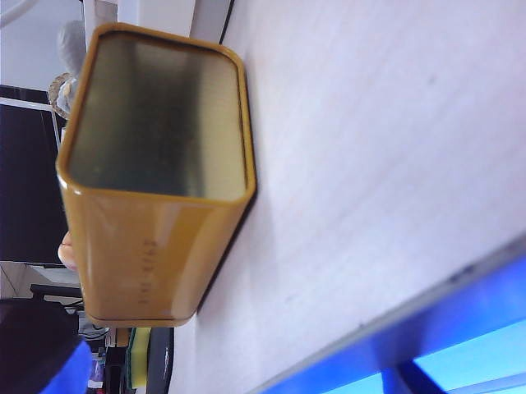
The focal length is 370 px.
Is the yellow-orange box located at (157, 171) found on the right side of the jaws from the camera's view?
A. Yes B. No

B. No

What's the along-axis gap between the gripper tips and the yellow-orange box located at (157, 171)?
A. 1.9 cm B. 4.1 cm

B. 4.1 cm

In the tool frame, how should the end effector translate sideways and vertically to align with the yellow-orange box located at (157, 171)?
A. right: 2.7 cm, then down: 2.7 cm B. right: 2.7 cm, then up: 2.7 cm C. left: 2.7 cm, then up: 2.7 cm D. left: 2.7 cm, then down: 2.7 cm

C. left: 2.7 cm, then up: 2.7 cm

